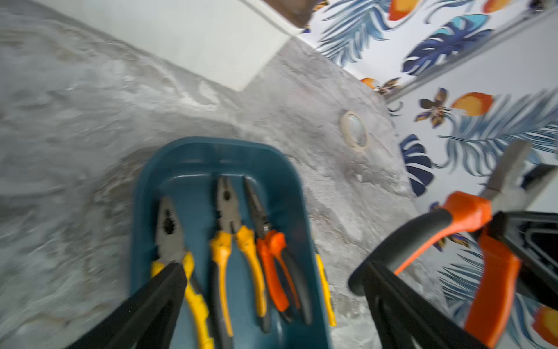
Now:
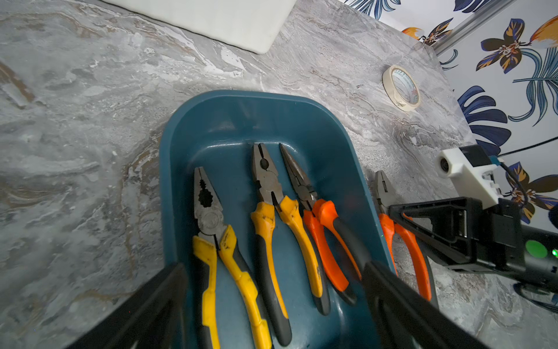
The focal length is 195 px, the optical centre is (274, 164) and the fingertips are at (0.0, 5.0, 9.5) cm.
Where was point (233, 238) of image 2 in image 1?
[191, 263]
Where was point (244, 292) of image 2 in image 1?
[196, 313]
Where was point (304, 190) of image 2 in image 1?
[259, 221]
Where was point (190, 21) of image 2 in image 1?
[174, 56]
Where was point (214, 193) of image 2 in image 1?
[178, 221]
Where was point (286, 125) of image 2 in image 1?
[250, 162]
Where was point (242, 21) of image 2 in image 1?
[222, 66]
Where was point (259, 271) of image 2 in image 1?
[211, 294]
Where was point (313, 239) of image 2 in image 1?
[263, 265]
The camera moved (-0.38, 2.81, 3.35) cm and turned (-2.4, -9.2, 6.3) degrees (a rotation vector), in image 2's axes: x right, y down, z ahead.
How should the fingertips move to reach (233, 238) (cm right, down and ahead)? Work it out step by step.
Same point in image 1: (191, 263)
Lens distortion: small, but non-square pixels can throw off triangulation
Estimated depth ≈ 16.3 cm
Right of the camera ≈ -3.5 cm
Down from the camera ≈ 5.8 cm
From the fingertips = (right, down, depth) − fingertips = (-3.5, 5.8, 16.3) − (0.0, 5.0, 9.5) = (-3.5, 0.8, 6.8) cm
Between the fingers? no
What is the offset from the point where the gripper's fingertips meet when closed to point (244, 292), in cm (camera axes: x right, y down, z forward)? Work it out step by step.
Same point in image 1: (196, 313)
Lens distortion: small
Corrected for the turn = (196, 313) rotated by (2.4, 9.2, -6.3) degrees = (247, 300)
Parallax in y = 300 − 292 = 8 px, too small to triangulate
Estimated depth ≈ 15.3 cm
Right of the camera ≈ -2.4 cm
Down from the camera ≈ 9.4 cm
From the fingertips = (right, down, depth) − fingertips = (-2.4, 9.4, 15.3) − (0.0, 5.0, 9.5) = (-2.4, 4.4, 5.8) cm
Between the fingers? no
